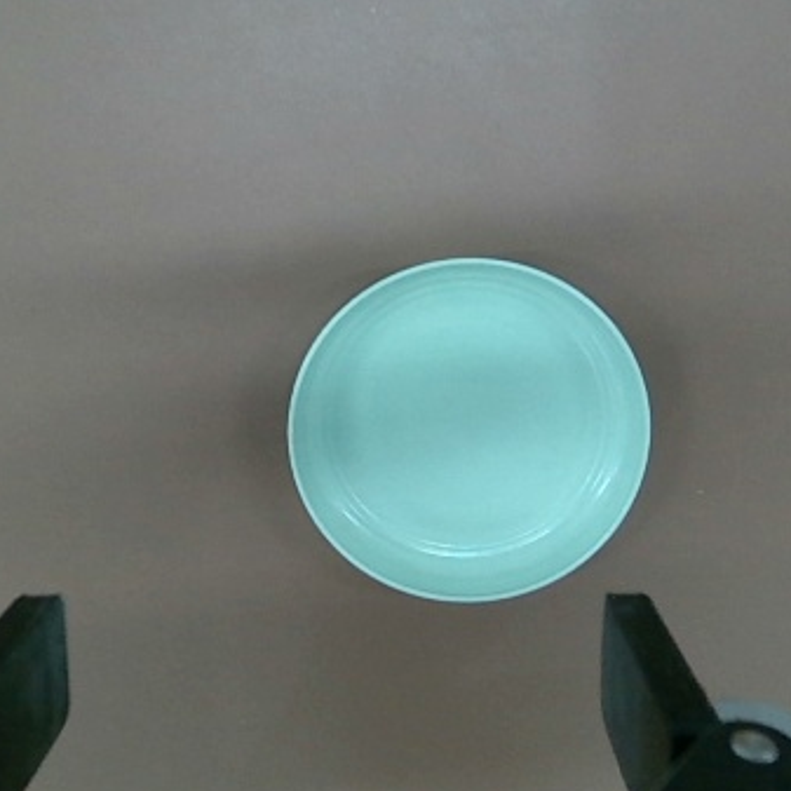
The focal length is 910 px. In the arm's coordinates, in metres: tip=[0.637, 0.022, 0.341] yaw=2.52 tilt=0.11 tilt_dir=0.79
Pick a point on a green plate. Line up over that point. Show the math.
Green plate: at (468, 414)
Going straight down, the gripper lands at: (386, 259)
Offset right in the picture ~ 0.044 m
Offset up in the picture ~ -0.088 m
Picture right, in the arm's axes = (cos(yaw), sin(yaw)) = (cos(2.52), sin(2.52)) = (-0.813, 0.582)
Picture up, in the arm's axes = (-sin(yaw), cos(yaw)) = (-0.582, -0.813)
Move = offset right * picture right + offset up * picture up = 0.044 * (-0.813, 0.582) + (-0.088) * (-0.582, -0.813) = (0.015, 0.097) m
New position = tip + move = (0.637, 0.022) + (0.015, 0.097) = (0.652, 0.119) m
Length of the move = sqrt(0.015**2 + 0.097**2) = 0.098 m
Lined up already (within 0.02 m)? 0.098 >= 0.02, so no
